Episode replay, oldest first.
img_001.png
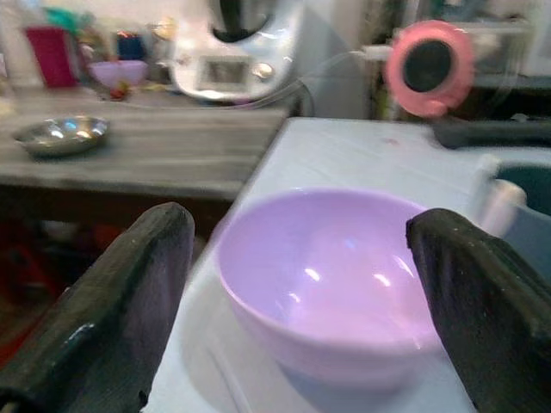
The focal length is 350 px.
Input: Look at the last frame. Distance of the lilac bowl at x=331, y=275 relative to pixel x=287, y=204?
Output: 0.062 meters
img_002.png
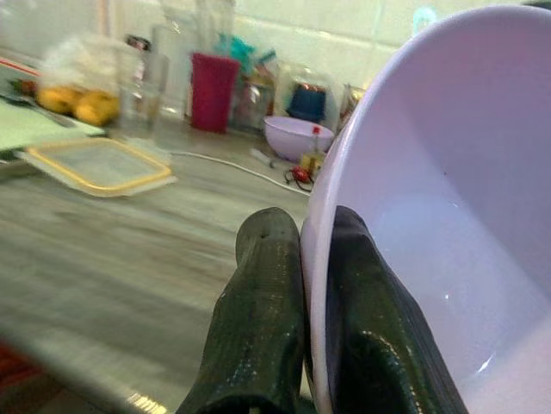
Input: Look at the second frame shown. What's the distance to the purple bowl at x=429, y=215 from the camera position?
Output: Estimated at 0.122 meters.
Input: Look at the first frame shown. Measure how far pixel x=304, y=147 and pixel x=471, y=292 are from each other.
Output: Close to 0.483 meters.
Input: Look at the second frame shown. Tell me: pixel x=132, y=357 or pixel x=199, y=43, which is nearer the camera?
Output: Pixel x=132, y=357.
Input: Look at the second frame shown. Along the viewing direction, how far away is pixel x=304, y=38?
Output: Around 0.766 meters.
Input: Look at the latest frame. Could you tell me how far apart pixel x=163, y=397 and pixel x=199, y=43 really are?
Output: Close to 0.774 meters.
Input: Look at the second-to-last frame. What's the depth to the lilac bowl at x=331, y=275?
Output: Approximately 0.254 meters.
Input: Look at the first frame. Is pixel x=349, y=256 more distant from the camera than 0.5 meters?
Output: No
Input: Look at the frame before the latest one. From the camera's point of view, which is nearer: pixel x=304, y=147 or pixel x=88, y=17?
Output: Pixel x=304, y=147 is in front.
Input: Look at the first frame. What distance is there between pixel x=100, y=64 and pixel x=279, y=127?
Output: My estimate is 0.608 meters.
